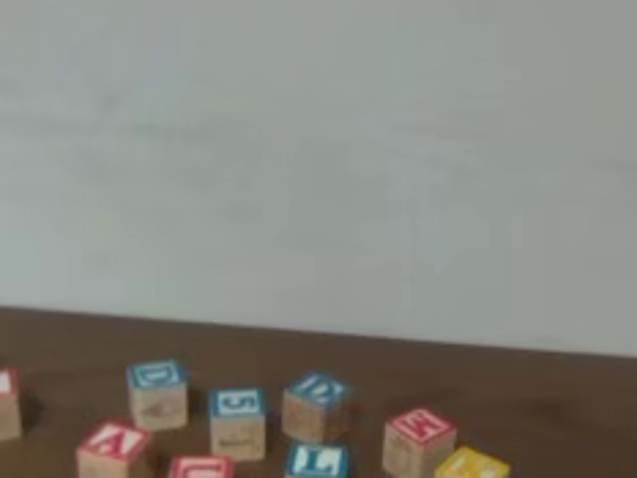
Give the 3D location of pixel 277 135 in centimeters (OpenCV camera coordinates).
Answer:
(-2.6, -6.9, 60.4)

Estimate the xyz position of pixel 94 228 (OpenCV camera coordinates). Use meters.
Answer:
(-0.158, -0.007, 0.643)

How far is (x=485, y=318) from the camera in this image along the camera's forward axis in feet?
2.094

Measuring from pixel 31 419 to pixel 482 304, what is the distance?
1.023ft

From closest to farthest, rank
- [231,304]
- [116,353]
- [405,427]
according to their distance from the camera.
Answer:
[405,427] → [116,353] → [231,304]

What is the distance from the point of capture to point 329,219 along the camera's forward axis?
2.044 ft

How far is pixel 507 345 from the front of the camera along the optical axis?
0.643 meters

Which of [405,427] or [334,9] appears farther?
[334,9]

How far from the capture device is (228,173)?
618mm

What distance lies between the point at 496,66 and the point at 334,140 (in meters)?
0.117

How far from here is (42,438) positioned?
1.705 ft

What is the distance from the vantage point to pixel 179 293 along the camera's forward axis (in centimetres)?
65.6

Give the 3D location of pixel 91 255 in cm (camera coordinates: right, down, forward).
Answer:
(-16.2, 1.3, 65.2)

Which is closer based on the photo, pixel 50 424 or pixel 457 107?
pixel 50 424

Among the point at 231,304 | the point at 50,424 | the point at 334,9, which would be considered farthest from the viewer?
the point at 231,304

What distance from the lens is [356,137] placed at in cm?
60.0

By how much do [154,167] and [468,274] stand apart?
231 millimetres

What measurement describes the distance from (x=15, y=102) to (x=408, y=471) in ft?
1.183

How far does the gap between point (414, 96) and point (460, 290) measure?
14.4cm

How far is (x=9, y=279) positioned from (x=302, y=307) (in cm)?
21.6

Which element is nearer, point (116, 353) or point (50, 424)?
point (50, 424)

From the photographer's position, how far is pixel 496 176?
599mm

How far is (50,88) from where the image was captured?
61.0 cm
